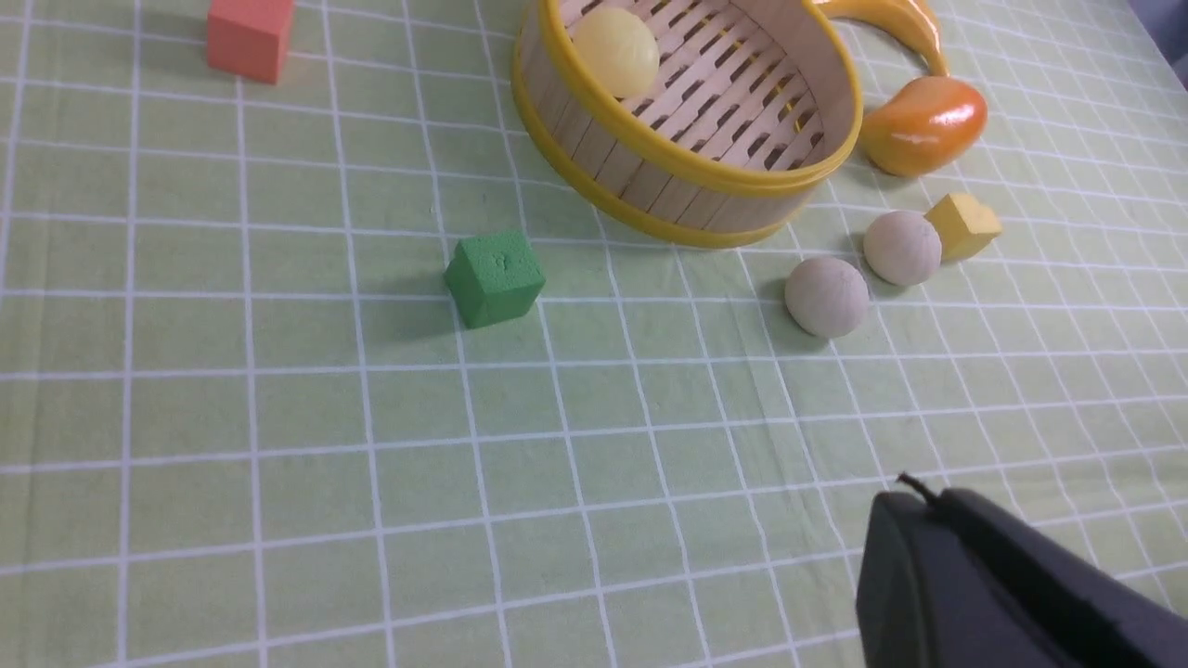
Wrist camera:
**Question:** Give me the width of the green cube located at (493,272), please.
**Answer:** 4.7 centimeters

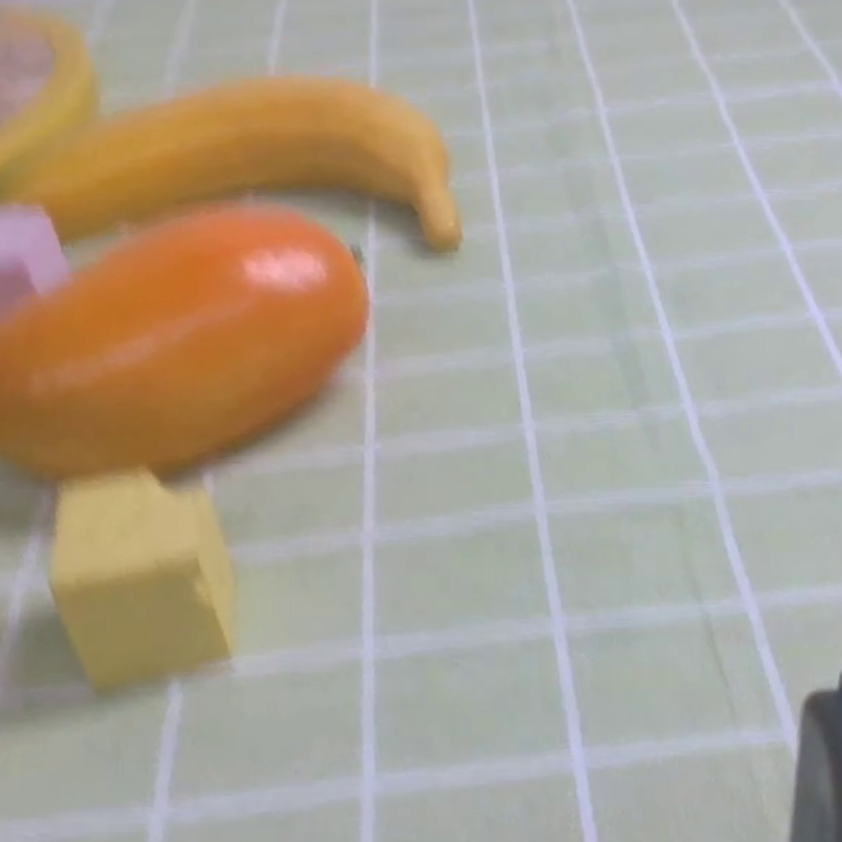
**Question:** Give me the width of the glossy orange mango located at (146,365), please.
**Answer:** 6.7 centimeters

